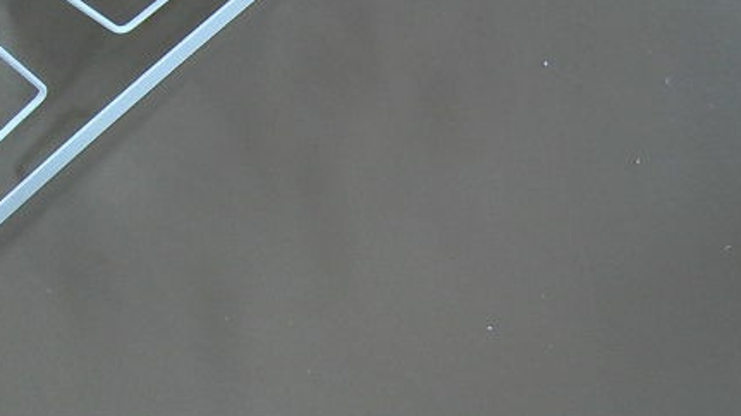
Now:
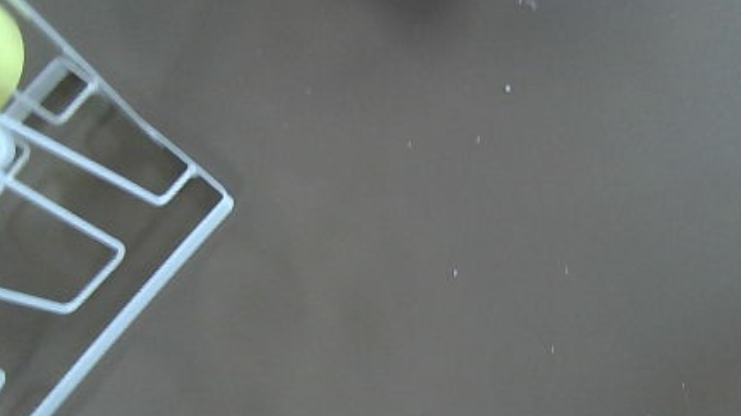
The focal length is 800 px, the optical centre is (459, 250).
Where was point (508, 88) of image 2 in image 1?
out of view
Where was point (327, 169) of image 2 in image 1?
out of view
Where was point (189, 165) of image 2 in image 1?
out of view
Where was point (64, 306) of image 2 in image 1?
[117, 27]
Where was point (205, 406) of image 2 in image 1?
[257, 159]
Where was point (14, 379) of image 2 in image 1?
[56, 97]
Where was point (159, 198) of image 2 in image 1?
out of view
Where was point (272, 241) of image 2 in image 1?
out of view
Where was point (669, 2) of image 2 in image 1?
out of view
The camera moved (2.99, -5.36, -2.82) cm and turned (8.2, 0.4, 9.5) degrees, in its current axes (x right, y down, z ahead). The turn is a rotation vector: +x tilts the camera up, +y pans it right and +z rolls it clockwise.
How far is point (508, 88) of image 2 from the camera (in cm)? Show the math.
Match in image 1: out of view, so can't triangulate
Depth ≈ 46.1 cm
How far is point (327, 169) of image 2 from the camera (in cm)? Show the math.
Match in image 1: out of view, so can't triangulate
Depth ≈ 45.0 cm
